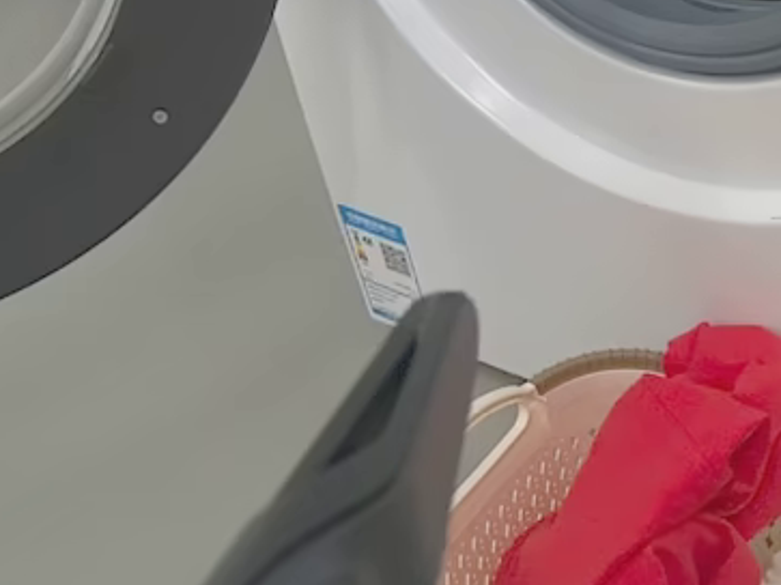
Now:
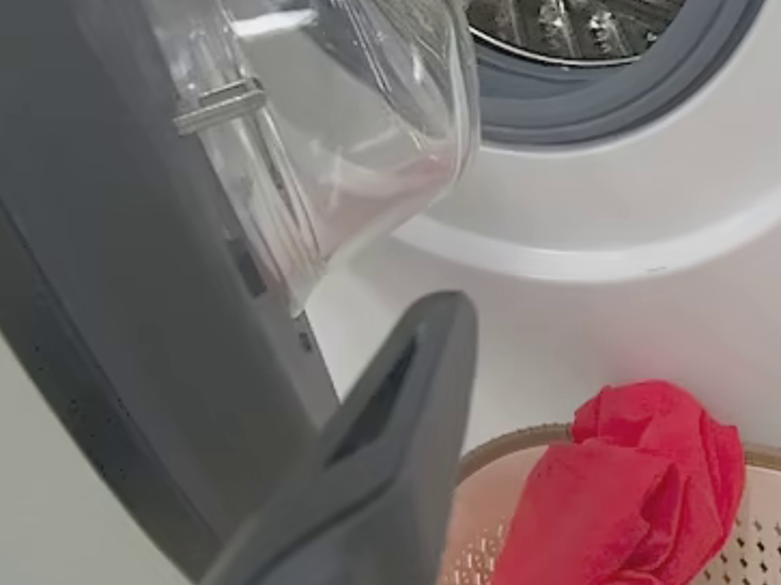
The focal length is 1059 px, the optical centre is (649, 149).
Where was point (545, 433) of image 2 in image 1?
[637, 358]
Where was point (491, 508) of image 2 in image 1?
[574, 421]
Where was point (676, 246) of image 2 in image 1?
out of view
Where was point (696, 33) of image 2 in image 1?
out of view
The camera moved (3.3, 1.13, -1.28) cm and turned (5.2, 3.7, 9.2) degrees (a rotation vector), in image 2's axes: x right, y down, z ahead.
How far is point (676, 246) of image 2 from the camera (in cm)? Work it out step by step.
Same point in image 1: out of view, so can't triangulate
Depth ≈ 52.1 cm
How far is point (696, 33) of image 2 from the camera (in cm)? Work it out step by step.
Same point in image 1: out of view, so can't triangulate
Depth ≈ 46.0 cm
